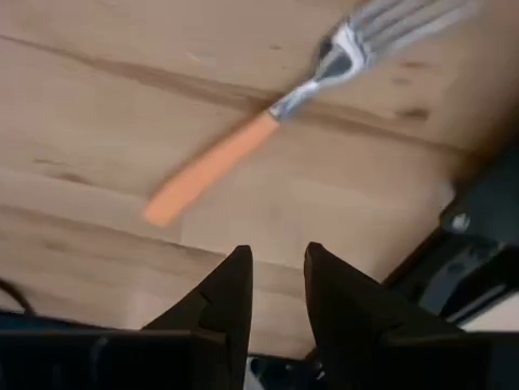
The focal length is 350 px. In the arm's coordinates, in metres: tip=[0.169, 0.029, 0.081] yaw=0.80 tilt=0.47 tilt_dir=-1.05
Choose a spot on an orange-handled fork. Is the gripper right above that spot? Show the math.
Orange-handled fork: pixel (263, 129)
Where the gripper would land: (296, 105)
Offset right in the image ≈ -0.016 m
Offset up in the image ≈ -0.014 m
Image right, in the arm's axes = (cos(yaw), sin(yaw)) = (cos(0.80), sin(0.80)) = (0.697, 0.717)
Image up, in the arm's axes = (-sin(yaw), cos(yaw)) = (-0.717, 0.697)
Move = offset right * image right + offset up * image up = -0.016 * (0.697, 0.717) + (-0.014) * (-0.717, 0.697) = (-0.001, -0.021) m
New position = tip + move = (0.169, 0.029) + (-0.001, -0.021) = (0.168, 0.008) m
Length of the move = sqrt((-0.001)^2 + (-0.021)^2) = 0.021 m
Lined up (within 0.02 m)? 0.021 >= 0.02, so no
